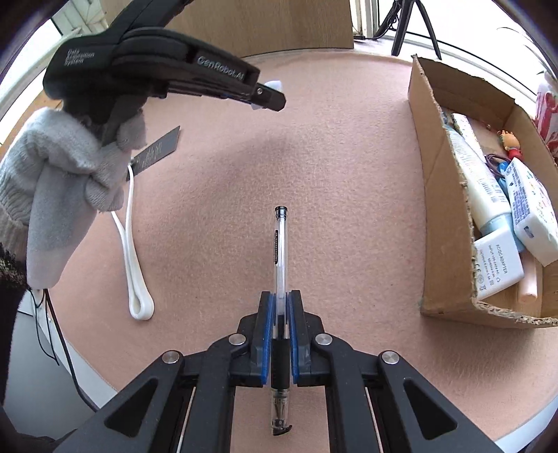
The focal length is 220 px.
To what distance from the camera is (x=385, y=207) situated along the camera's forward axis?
15.8 cm

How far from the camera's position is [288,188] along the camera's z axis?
183 millimetres

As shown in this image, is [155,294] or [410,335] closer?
[410,335]

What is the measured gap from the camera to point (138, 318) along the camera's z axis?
0.543 feet

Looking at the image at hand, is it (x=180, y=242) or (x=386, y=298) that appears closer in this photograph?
(x=386, y=298)

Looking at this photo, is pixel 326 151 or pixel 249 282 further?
pixel 326 151

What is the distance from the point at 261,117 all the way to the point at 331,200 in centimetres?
14.6

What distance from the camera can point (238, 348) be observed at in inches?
2.92

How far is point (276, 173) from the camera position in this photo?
0.631 feet

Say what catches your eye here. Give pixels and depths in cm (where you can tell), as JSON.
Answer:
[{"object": "clear pen", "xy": [279, 240]}, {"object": "dark card", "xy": [159, 149], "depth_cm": 25.7}, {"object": "white looped strap", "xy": [134, 264], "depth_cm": 18.6}, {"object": "open cardboard box", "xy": [443, 194]}]

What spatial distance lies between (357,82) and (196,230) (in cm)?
28.5

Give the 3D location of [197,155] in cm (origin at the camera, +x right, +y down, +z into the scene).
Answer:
(-9.8, -10.3, 22.9)

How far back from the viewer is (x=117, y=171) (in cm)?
10.9

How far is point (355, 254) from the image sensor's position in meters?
0.151

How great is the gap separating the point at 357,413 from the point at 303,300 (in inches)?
4.15

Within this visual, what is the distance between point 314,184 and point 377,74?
0.796 feet

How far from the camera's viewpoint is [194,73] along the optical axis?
0.264ft

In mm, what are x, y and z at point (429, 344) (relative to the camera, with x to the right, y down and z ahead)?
(107, 73, 114)
